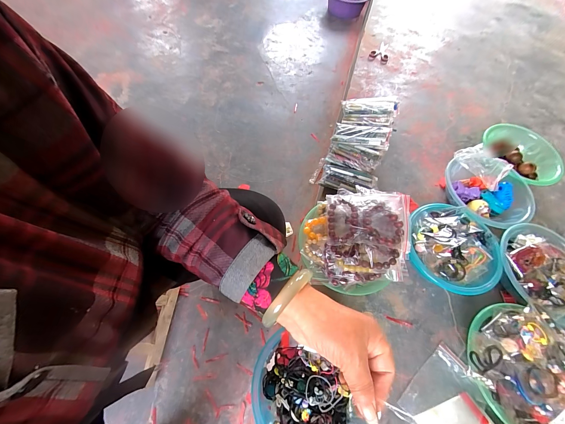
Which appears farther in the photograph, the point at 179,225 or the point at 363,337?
the point at 179,225

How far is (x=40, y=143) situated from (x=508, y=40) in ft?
6.042

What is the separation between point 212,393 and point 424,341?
542 millimetres

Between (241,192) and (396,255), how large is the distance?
32.9 cm

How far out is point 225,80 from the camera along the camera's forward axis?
1.241 meters

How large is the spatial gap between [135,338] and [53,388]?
0.164 m

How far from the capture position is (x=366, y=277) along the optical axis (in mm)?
512

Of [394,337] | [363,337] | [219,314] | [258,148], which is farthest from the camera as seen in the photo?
[258,148]

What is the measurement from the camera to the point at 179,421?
0.597 meters

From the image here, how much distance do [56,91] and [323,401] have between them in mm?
563

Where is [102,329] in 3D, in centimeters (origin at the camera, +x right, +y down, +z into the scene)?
(-15.5, 10.1, 20.9)

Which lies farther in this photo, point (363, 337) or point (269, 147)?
point (269, 147)

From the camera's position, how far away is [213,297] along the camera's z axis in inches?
29.02

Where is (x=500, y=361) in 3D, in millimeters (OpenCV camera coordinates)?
(412, 284, 458)

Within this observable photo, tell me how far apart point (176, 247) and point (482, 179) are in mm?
823

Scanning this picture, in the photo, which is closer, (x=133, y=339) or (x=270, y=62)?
(x=133, y=339)

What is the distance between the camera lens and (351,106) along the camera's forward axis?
0.767 meters

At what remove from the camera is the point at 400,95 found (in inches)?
37.35

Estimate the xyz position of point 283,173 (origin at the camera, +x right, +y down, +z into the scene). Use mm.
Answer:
(3, -156, 984)

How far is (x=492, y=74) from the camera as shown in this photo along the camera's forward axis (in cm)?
104.1

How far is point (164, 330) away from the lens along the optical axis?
669mm

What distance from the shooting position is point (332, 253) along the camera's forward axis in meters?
0.512

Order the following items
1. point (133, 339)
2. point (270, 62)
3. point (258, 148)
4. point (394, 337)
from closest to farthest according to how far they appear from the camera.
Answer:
point (133, 339) → point (394, 337) → point (258, 148) → point (270, 62)
